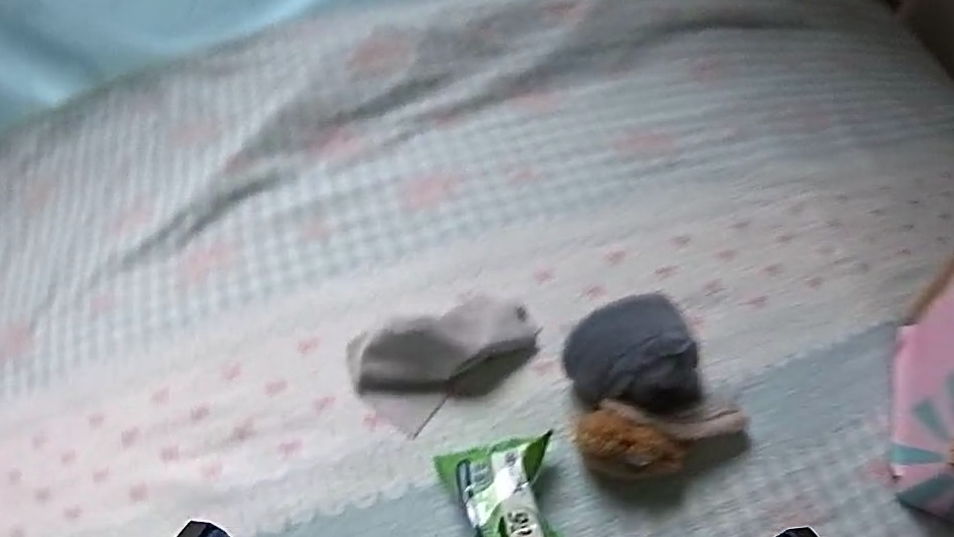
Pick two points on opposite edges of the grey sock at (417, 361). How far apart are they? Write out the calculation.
Real size: about 12.0 cm
Edge pixels: (365, 401), (502, 300)
Apparent size = sqrt((502 - 365)^2 + (401 - 300)^2) = 170 px
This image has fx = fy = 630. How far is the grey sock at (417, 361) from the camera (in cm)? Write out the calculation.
Depth = focal length * real size / apparent size = 630 * 12.0 / 170 = 44.5 cm
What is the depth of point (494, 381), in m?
0.439
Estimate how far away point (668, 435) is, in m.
0.382
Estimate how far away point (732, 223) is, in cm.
51.0
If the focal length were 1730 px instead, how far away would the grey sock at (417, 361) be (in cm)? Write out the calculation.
Depth = focal length * real size / apparent size = 1730 * 12.0 / 170 = 122.1 cm
